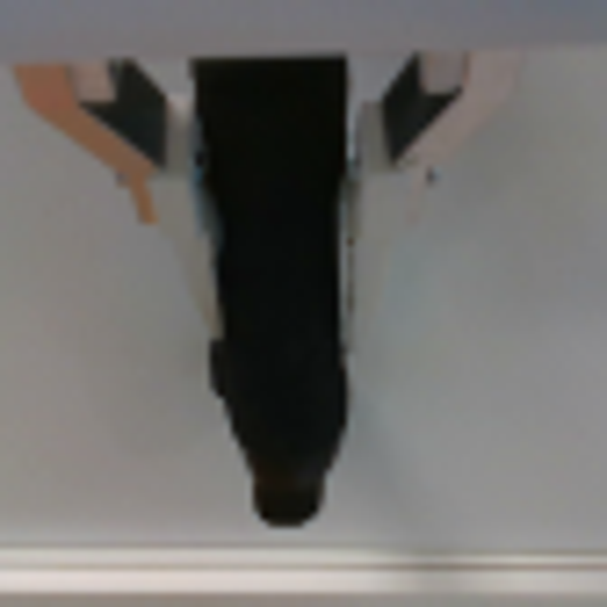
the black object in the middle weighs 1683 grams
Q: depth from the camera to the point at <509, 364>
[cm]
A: 42.0
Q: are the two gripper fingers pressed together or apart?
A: they're apart, with a dark shape visible between them.
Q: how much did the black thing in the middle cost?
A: can't tell that from the photo
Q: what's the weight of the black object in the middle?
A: 1683 grams
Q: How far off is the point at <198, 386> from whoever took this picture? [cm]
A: 44.6
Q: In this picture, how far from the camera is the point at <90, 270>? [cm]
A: 40.5
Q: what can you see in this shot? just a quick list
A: two gripper fingers, a long black shape, a plain grey surface, a pale strip
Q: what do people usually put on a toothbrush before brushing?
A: toothpaste
